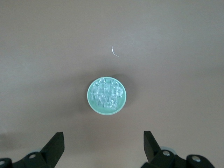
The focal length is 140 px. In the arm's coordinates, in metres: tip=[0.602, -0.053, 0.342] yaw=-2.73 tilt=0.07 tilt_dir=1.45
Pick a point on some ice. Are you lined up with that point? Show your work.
Ice: at (106, 92)
Where the gripper would land: (112, 86)
Gap right in the image ≈ -0.018 m
Gap up in the image ≈ -0.025 m
Image right, in the arm's axes = (cos(yaw), sin(yaw)) = (cos(-2.73), sin(-2.73)) = (-0.916, -0.400)
Image up, in the arm's axes = (-sin(yaw), cos(yaw)) = (0.400, -0.916)
Move = gap right × image right + gap up × image up = -0.018 × (-0.916, -0.400) + (-0.025) × (0.400, -0.916) = (0.006, 0.030) m
Goal = tip + move = (0.602, -0.053) + (0.006, 0.030) = (0.608, -0.023) m
Length of the move = √(0.006² + 0.030²) = 0.031 m
Lined up (within 0.02 m)? 0.031 ≥ 0.02, so no
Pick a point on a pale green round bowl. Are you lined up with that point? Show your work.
Pale green round bowl: at (90, 100)
Where the gripper would land: (112, 86)
Gap right in the image ≈ -0.075 m
Gap up in the image ≈ -0.048 m
Image right, in the arm's axes = (cos(yaw), sin(yaw)) = (cos(-2.73), sin(-2.73)) = (-0.916, -0.400)
Image up, in the arm's axes = (-sin(yaw), cos(yaw)) = (0.400, -0.916)
Move = gap right × image right + gap up × image up = -0.075 × (-0.916, -0.400) + (-0.048) × (0.400, -0.916) = (0.049, 0.074) m
Goal = tip + move = (0.602, -0.053) + (0.049, 0.074) = (0.651, 0.021) m
Length of the move = √(0.049² + 0.074²) = 0.089 m
Lined up (within 0.02 m)? 0.089 ≥ 0.02, so no
